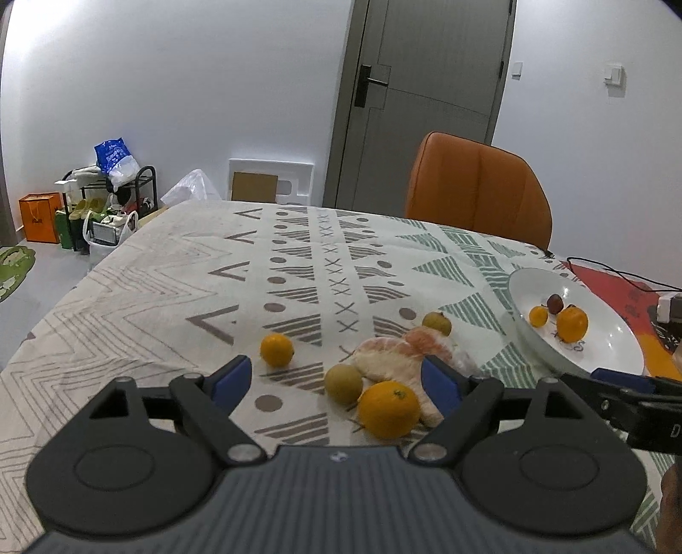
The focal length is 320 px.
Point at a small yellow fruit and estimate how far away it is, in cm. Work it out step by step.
Pixel: (342, 379)
Endpoints: (330, 396), (357, 370)
Size in the image = √((357 - 330)² + (396 - 370)²) = 37 px
Actual size ≈ 2.5 cm
Depth = focal length · actual size / size in the image = 320 · 2.5 / 37 = 21.6 cm
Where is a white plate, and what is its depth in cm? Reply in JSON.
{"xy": [588, 354], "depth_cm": 27.0}
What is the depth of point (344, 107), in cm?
139.5
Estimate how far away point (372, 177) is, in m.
1.595
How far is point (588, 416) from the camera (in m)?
0.062
